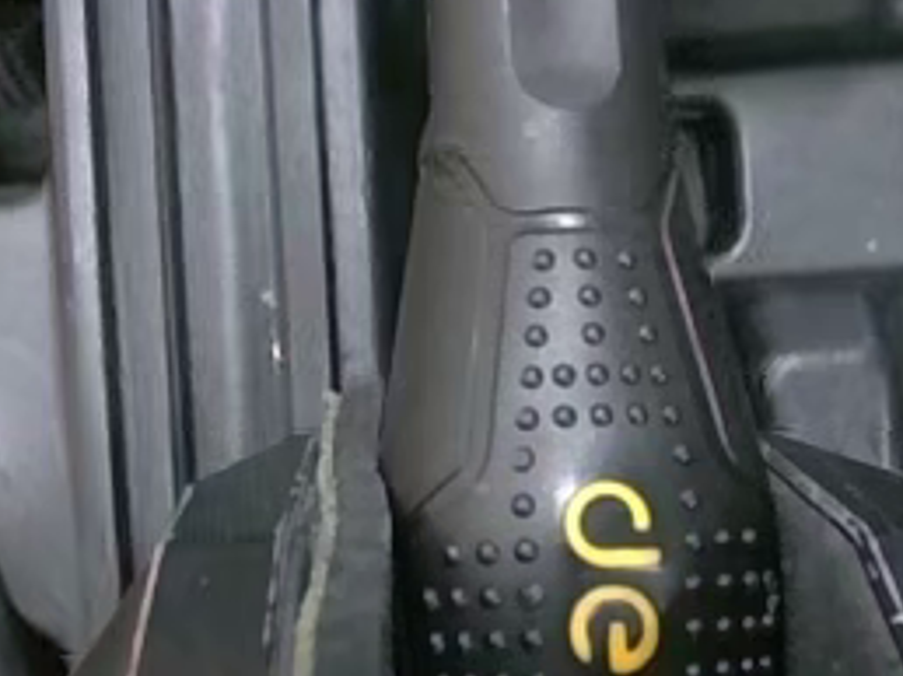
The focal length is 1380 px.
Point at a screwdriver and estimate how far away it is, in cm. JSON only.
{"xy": [572, 453], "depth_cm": 7.6}
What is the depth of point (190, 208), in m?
0.11
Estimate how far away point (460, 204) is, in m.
0.08
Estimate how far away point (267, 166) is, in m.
0.10
